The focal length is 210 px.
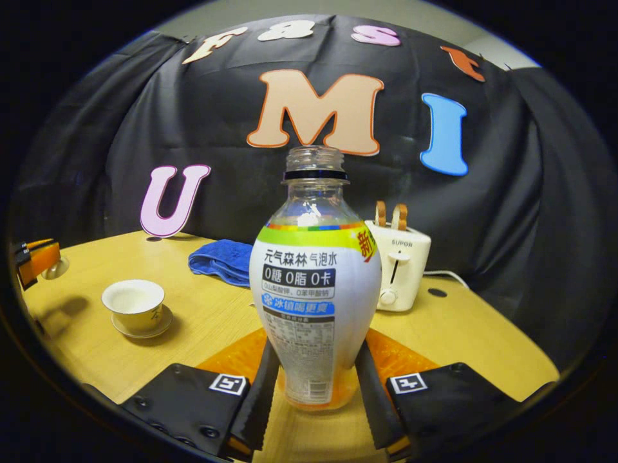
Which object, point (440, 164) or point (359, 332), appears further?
point (440, 164)

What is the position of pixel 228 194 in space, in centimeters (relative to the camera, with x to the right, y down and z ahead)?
(-26.4, -13.8, 62.8)

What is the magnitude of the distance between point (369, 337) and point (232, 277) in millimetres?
345

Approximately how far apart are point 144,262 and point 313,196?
0.525 meters

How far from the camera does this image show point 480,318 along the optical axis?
29.3 centimetres

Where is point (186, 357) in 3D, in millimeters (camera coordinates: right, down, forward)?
(-146, 164, 165)

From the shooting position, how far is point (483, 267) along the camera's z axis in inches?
19.94

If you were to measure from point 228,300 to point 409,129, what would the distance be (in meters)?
0.656

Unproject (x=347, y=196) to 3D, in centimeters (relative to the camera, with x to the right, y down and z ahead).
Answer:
(10.7, -11.3, 56.5)

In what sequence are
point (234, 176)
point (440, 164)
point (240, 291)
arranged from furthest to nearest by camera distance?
point (234, 176) → point (440, 164) → point (240, 291)

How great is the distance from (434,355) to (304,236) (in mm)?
303

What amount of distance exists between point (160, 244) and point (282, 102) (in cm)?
62.0

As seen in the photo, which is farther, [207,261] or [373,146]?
[373,146]

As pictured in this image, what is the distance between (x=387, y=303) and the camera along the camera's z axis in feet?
1.085

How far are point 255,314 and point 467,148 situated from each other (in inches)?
29.38

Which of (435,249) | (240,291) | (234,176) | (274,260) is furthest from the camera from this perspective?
(234,176)

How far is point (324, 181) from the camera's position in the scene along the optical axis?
0.278ft

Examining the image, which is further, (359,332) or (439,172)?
(439,172)

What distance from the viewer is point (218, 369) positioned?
0.070 m

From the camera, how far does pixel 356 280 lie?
69mm

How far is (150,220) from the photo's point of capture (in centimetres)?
61.1

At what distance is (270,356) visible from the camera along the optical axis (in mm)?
87

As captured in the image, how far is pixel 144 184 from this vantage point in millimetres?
643
